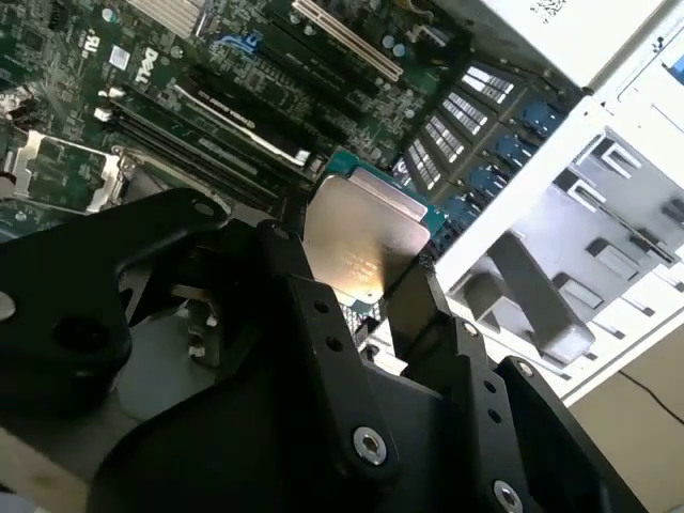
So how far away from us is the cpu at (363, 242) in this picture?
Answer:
It's roughly 146 mm from the lens.
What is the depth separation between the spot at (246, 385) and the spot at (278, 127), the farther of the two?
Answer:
The spot at (278, 127) is 255 mm farther back.
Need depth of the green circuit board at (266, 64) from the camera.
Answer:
Depth: 304 mm.
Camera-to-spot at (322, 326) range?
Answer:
81 mm from the camera.
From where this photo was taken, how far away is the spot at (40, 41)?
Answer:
That's 295 mm.
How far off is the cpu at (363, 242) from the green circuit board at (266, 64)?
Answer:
Somewhere around 216 mm.
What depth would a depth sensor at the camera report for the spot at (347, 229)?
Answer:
It's 143 mm away.
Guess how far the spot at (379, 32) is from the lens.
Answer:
Somewhere near 290 mm.
